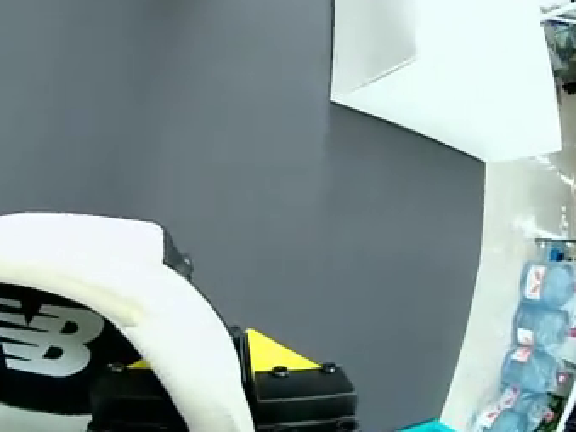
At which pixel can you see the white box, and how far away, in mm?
(437, 19), 251 mm

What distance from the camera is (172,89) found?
0.971 feet

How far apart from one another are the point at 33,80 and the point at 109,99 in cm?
7.6

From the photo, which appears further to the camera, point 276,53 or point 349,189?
point 349,189

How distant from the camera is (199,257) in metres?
0.31

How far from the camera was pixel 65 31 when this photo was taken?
0.813 feet

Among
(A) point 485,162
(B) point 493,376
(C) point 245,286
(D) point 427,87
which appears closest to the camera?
(D) point 427,87

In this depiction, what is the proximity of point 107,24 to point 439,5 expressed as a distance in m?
0.30

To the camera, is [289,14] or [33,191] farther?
[289,14]

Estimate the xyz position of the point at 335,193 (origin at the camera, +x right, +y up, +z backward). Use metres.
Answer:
(0.050, 0.024, -0.373)

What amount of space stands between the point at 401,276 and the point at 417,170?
0.427 ft

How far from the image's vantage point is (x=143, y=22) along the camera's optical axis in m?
0.28

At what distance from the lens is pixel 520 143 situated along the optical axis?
1.235 ft

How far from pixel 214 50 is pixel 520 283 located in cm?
241.9

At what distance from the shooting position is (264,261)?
339 millimetres

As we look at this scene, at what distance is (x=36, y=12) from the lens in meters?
0.23

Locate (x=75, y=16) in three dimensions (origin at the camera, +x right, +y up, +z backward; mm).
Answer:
(-190, 188, -251)

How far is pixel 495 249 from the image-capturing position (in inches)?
70.84
